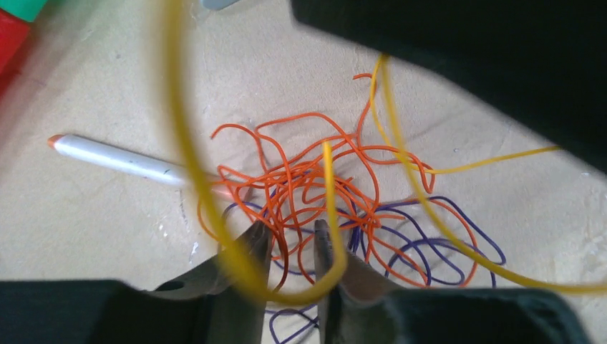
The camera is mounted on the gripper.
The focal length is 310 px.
* **finger-to-marker at (72, 146) gap:** 14 cm
